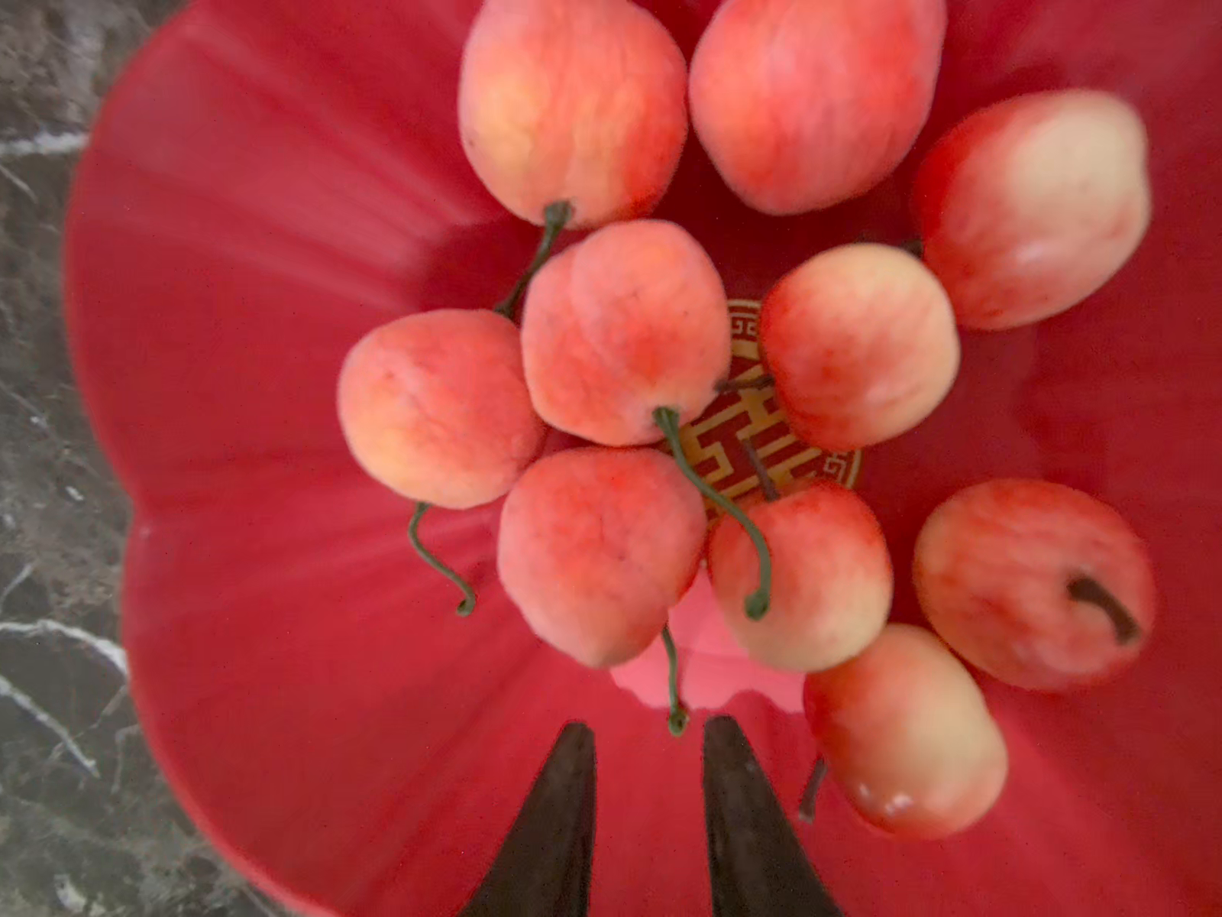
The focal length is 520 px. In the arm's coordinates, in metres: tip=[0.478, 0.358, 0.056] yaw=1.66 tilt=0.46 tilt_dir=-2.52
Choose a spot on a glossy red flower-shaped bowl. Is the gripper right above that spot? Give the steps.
Glossy red flower-shaped bowl: pixel (281, 208)
Spot straight below the gripper: (687, 659)
Error right in the picture ≈ -0.081 m
Error up in the picture ≈ 0.098 m
Picture right, in the arm's axes = (cos(yaw), sin(yaw)) = (cos(1.66), sin(1.66)) = (-0.089, 0.996)
Picture up, in the arm's axes = (-sin(yaw), cos(yaw)) = (-0.996, -0.089)
Move = error right × picture right + error up × picture up = -0.081 × (-0.089, 0.996) + 0.098 × (-0.996, -0.089) = (-0.090, -0.089) m
Goal = tip + move = (0.478, 0.358) + (-0.090, -0.089) = (0.388, 0.269) m
Distance to move = √((-0.090)² + (-0.089)²) = 0.127 m
Lined up (within 0.02 m)? 0.127 ≥ 0.02, so no
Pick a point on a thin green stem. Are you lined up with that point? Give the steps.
Thin green stem: pixel (668, 418)
Spot straight below the gripper: (687, 659)
Error right in the picture ≈ 0.002 m
Error up in the picture ≈ 0.057 m
Picture right, in the arm's axes = (cos(yaw), sin(yaw)) = (cos(1.66), sin(1.66)) = (-0.089, 0.996)
Picture up, in the arm's axes = (-sin(yaw), cos(yaw)) = (-0.996, -0.089)
Move = error right × picture right + error up × picture up = 0.002 × (-0.089, 0.996) + 0.057 × (-0.996, -0.089) = (-0.057, -0.003) m
Goal = tip + move = (0.478, 0.358) + (-0.057, -0.003) = (0.421, 0.355) m
Distance to move = √((-0.057)² + (-0.003)²) = 0.057 m
Lined up (within 0.02 m)? 0.057 ≥ 0.02, so no
